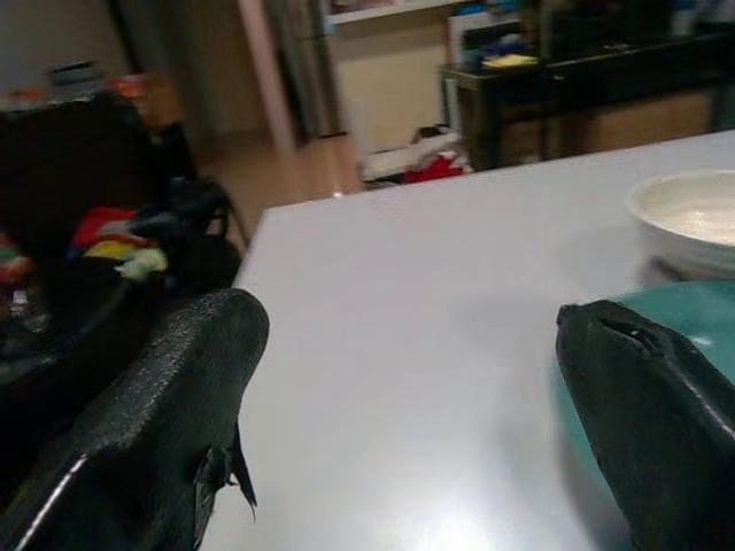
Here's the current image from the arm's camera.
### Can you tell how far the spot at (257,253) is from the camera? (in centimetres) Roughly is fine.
Roughly 57 cm from the viewpoint.

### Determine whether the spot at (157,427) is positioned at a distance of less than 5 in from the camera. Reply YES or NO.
YES

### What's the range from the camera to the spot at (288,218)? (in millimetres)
I'd estimate 651 mm.

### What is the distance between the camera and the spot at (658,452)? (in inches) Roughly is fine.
That's 3 in.

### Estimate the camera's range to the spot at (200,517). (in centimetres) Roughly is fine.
Roughly 7 cm from the viewpoint.

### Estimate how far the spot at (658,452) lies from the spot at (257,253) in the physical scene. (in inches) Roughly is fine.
Around 21 in.

